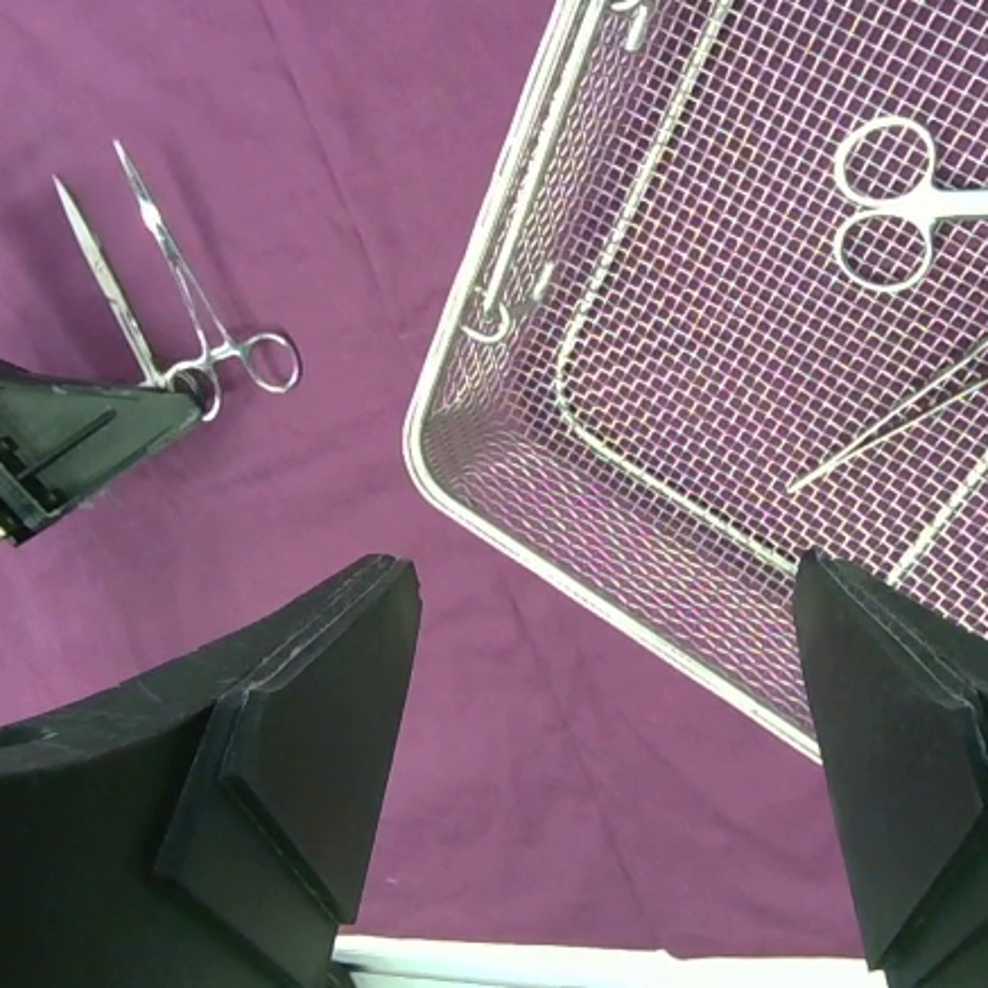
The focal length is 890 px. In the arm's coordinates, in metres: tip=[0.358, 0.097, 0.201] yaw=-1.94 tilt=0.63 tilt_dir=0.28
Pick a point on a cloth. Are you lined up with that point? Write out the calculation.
Cloth: pixel (306, 80)
Going straight down, the gripper lands at: (816, 319)
Gap right in the image ≈ -0.214 m
Gap up in the image ≈ 0.078 m
Image right, in the arm's axes = (cos(yaw), sin(yaw)) = (cos(-1.94), sin(-1.94)) = (-0.361, -0.933)
Image up, in the arm's axes = (-sin(yaw), cos(yaw)) = (0.933, -0.361)
Move = gap right · image right + gap up · image up = -0.214 · (-0.361, -0.933) + 0.078 · (0.933, -0.361) = (0.150, 0.172) m
New position = tip + move = (0.358, 0.097) + (0.150, 0.172) = (0.508, 0.269) m
Length of the move = √(0.150² + 0.172²) = 0.228 m
Lined up (within 0.02 m)? 0.228 ≥ 0.02, so no
